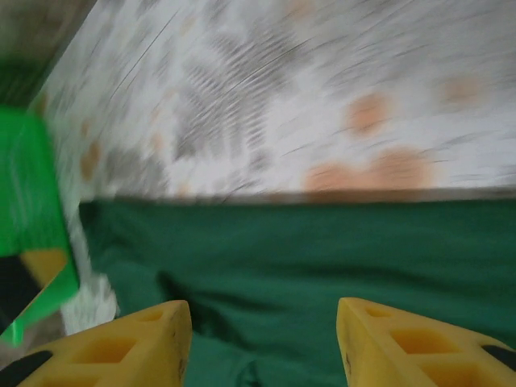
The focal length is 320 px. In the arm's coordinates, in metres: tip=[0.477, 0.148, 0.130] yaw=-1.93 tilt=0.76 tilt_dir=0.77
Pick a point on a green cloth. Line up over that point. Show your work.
Green cloth: at (262, 273)
Going straight down, the gripper lands at: (387, 235)
Error right in the picture ~ -0.090 m
Error up in the picture ~ -0.045 m
Picture right, in the arm's axes = (cos(yaw), sin(yaw)) = (cos(-1.93), sin(-1.93)) = (-0.352, -0.936)
Picture up, in the arm's axes = (-sin(yaw), cos(yaw)) = (0.936, -0.352)
Move = error right * picture right + error up * picture up = -0.090 * (-0.352, -0.936) + (-0.045) * (0.936, -0.352) = (-0.010, 0.100) m
Goal = tip + move = (0.477, 0.148) + (-0.010, 0.100) = (0.467, 0.248) m
Length of the move = sqrt((-0.010)**2 + 0.100**2) = 0.100 m
Lined up to begin with (within 0.02 m)? 0.100 >= 0.02, so no
